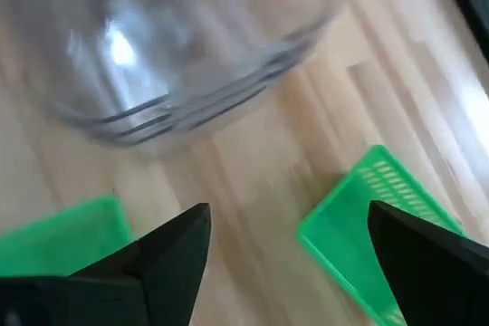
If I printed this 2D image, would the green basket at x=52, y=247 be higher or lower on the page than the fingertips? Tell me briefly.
The green basket at x=52, y=247 is lower in the 2D image.
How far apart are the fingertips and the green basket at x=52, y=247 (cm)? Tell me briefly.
Around 24.5 cm, I'd say.
